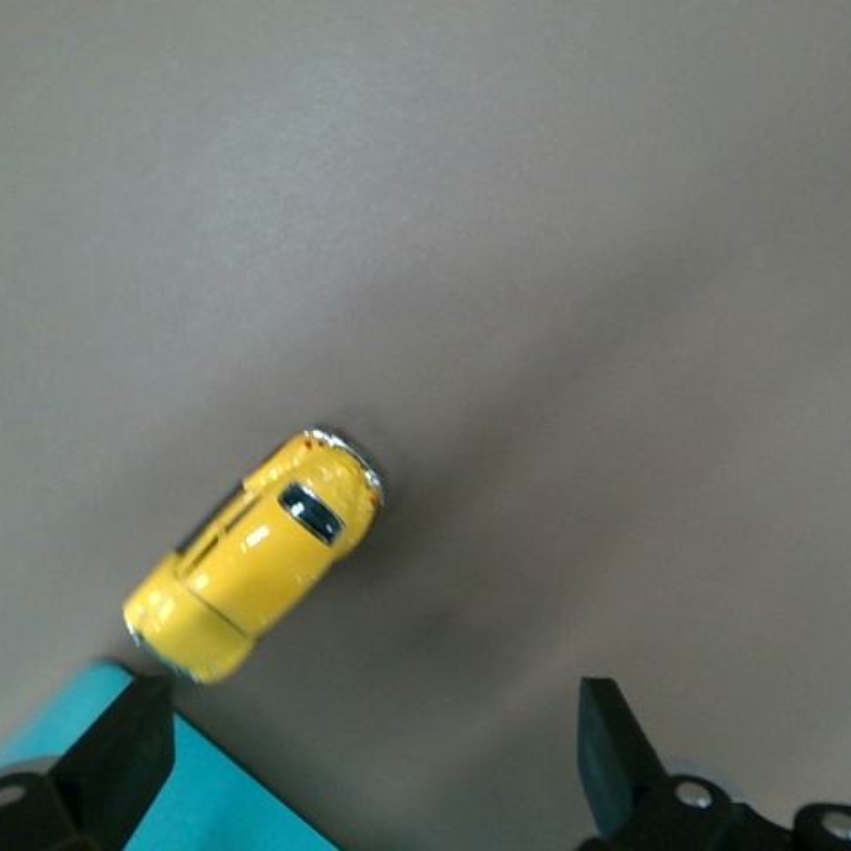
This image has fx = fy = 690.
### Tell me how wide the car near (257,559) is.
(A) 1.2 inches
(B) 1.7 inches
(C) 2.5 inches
(B)

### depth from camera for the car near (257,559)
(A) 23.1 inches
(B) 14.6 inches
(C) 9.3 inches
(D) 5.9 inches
(C)

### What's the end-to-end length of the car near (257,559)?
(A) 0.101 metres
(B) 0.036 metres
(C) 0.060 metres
(A)

